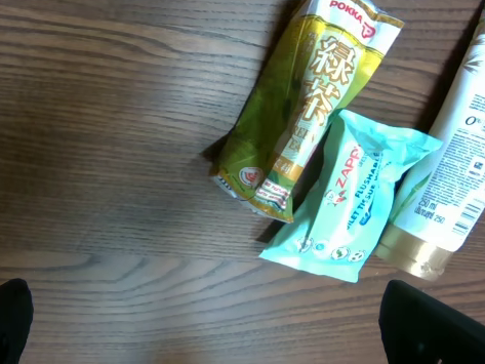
For the tool tip to get to the green foil drink pouch near (338,36), move it 7 cm right, 6 cm up and 12 cm forward.
For alignment with the pale teal plastic packet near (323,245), the direction of travel is right.
The side-to-side move that centers the gripper on the tube near (452,180) is 17 cm right.
